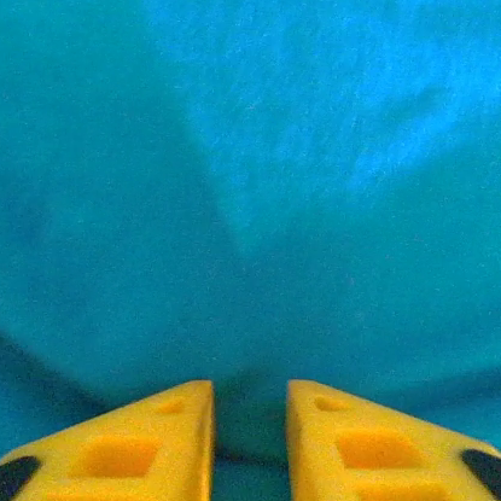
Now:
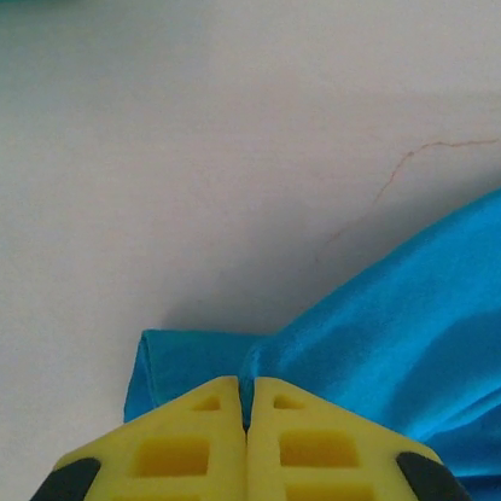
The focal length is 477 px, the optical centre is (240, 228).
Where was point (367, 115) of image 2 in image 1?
out of view
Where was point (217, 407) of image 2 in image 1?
on the gripper
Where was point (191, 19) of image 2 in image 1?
out of view
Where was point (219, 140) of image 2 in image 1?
out of view
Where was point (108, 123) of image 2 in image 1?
out of view
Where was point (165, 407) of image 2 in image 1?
on the gripper
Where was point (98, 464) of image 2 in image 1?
on the gripper
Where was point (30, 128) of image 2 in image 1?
out of view
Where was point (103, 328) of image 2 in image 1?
out of view
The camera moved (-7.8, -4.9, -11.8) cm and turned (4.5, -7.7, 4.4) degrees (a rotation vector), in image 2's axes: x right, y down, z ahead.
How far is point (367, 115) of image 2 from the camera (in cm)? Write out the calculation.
Same point in image 1: out of view, so can't triangulate
Depth by eye ≈ 21.1 cm
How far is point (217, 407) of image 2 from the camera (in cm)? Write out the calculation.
Same point in image 1: it moves with the camera, so can't triangulate
Depth by eye ≈ 8.1 cm
